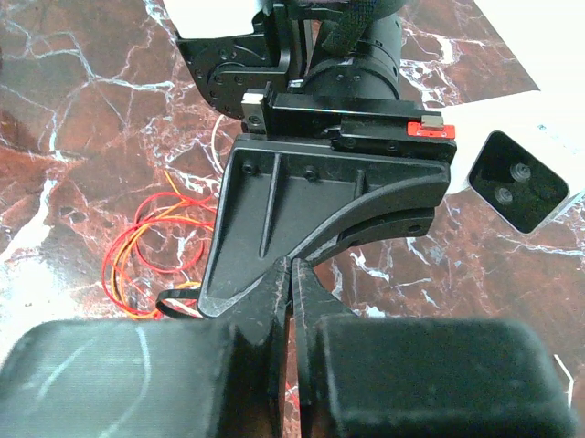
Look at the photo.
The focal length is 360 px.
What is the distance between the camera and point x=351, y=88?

180 mm

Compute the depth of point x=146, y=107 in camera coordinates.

366 mm

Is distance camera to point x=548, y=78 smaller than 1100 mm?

Yes

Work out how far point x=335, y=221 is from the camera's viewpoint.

154 mm

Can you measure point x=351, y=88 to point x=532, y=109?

81 mm

